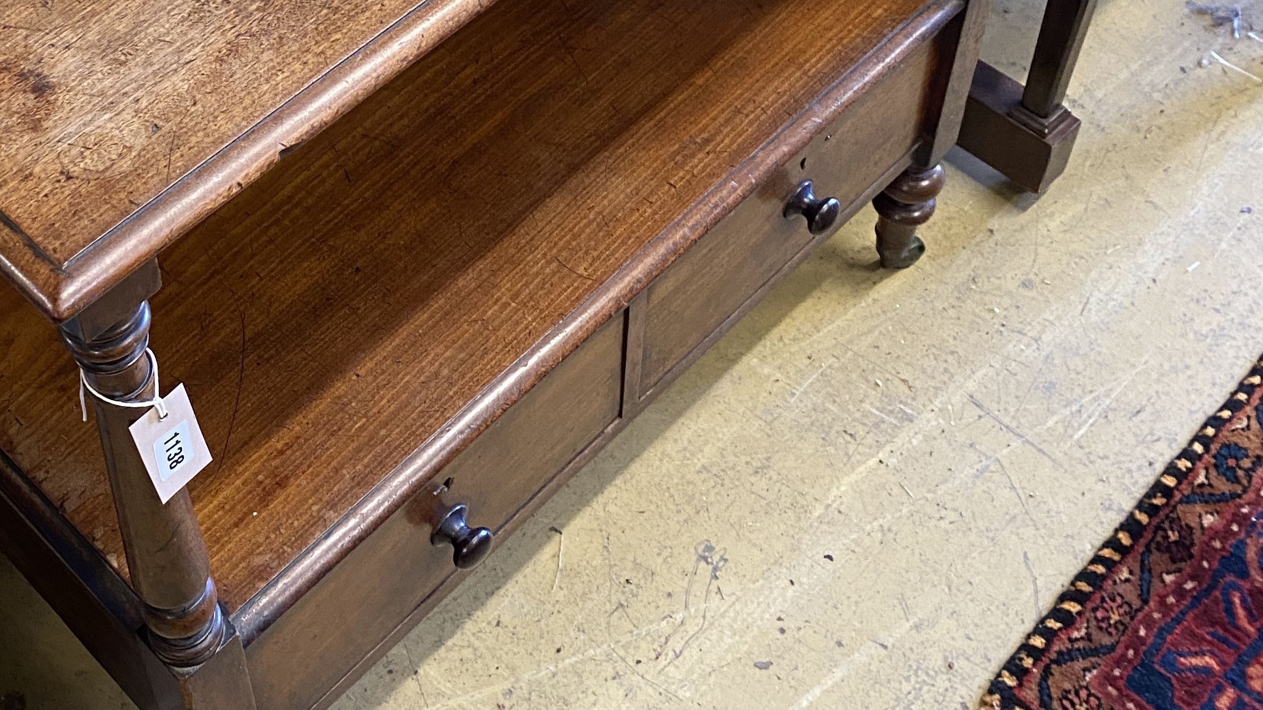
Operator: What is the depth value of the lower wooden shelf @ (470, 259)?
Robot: 6.0 ft.
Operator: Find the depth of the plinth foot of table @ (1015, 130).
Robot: 7.5 ft.
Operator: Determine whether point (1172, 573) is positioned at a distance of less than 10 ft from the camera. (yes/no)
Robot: Yes.
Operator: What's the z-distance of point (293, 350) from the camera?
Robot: 5.8 ft.
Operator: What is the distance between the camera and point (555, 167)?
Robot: 6.1 ft.
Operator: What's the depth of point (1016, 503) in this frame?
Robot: 6.8 ft.
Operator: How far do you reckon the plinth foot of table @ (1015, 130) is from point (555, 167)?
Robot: 2.0 ft.
